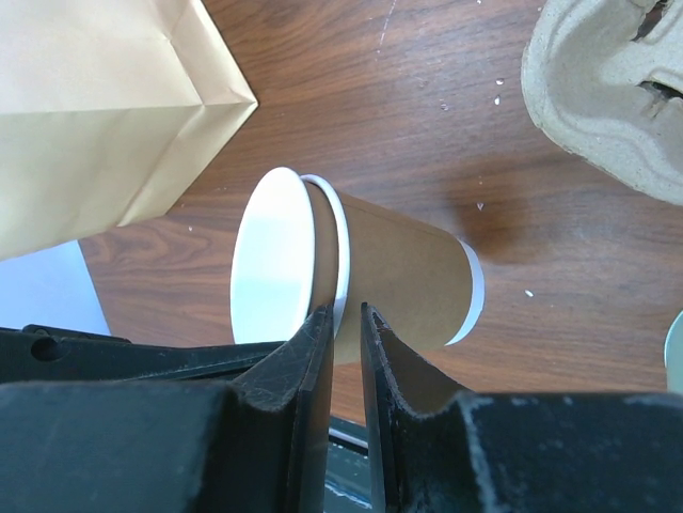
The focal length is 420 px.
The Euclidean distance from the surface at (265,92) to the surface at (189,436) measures 34.7 cm.
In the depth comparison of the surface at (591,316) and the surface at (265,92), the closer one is the surface at (591,316).
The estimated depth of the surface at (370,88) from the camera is 28.5 cm.
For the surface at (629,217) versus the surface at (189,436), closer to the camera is the surface at (189,436).
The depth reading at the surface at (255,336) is 19.5 cm.
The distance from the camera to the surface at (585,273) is 24.8 cm.
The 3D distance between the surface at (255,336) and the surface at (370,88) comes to 18.7 cm.
